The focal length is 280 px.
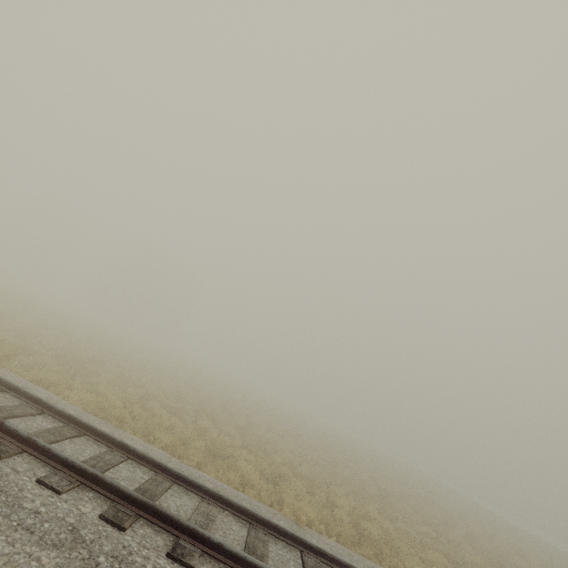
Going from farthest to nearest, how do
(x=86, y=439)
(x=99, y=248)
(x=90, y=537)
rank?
(x=99, y=248) > (x=86, y=439) > (x=90, y=537)

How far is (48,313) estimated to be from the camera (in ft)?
80.5

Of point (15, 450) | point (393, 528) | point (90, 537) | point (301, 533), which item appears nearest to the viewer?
point (90, 537)

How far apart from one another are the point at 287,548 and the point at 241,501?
5.80 feet

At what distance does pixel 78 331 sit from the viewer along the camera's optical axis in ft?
75.3

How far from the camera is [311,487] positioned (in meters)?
11.0

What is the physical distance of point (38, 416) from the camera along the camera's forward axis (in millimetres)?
5965

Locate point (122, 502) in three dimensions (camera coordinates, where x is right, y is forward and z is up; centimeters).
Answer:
(-250, 438, -338)

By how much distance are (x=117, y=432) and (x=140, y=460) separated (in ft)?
6.47

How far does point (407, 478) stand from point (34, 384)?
3150cm

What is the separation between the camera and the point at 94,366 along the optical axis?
13109mm

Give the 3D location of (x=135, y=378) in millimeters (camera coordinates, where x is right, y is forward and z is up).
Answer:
(-8097, 15469, -5148)

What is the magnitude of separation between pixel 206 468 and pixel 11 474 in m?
5.56

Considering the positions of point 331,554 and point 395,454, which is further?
point 395,454

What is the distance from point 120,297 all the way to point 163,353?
21.5 m

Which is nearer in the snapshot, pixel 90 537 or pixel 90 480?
pixel 90 537

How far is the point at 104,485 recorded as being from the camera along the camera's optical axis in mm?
4484

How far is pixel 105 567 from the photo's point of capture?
3420mm

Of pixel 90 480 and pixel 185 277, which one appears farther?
pixel 185 277

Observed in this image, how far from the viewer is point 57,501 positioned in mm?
3916
